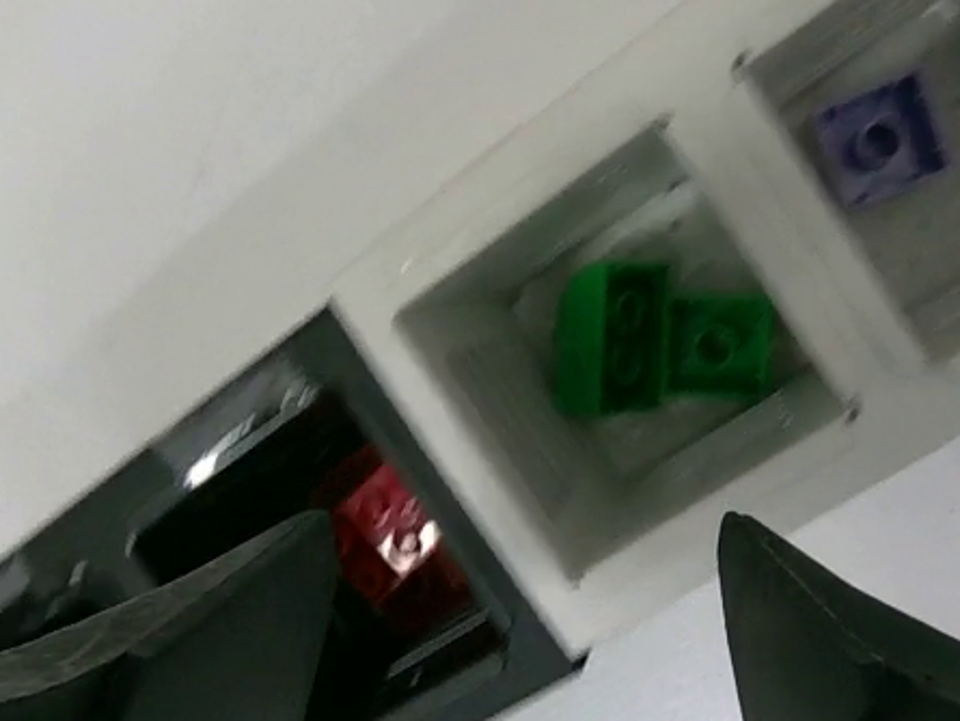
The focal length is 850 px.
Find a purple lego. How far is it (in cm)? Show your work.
Location: (879, 139)
Edge pixels: (862, 95), (898, 192)
Size in pixels = √((898 - 862)² + (192 - 95)²) = 103 px
Real size ≈ 3.1 cm
Depth = focal length × real size / size in pixels = 850 × 3.1 / 103 = 25.6 cm
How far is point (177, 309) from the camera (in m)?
0.349
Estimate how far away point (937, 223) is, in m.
0.269
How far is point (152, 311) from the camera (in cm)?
35.2
